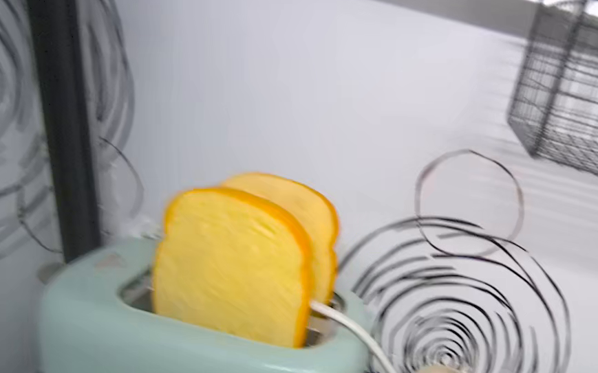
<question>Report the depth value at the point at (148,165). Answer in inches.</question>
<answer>About 22.2 in.</answer>
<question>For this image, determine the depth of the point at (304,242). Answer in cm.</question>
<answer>About 30.6 cm.</answer>
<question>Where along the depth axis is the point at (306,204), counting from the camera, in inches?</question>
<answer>About 12.8 in.</answer>
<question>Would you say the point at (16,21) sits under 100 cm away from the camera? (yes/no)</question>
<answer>Yes.</answer>
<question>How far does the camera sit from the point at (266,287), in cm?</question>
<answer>About 31.3 cm.</answer>
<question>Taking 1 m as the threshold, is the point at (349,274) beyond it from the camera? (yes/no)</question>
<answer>No.</answer>
